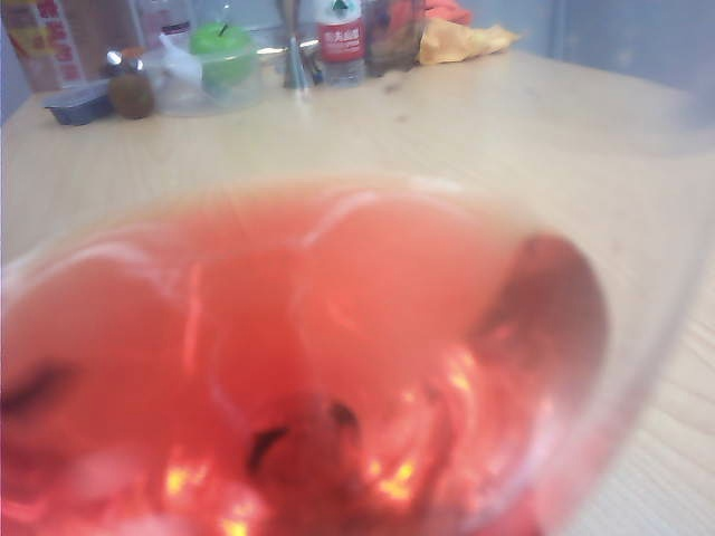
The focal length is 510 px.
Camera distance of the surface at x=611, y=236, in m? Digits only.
0.332

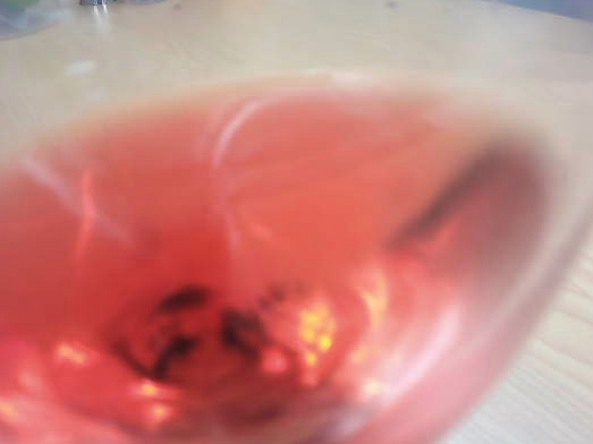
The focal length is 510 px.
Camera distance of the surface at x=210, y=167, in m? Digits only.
0.353

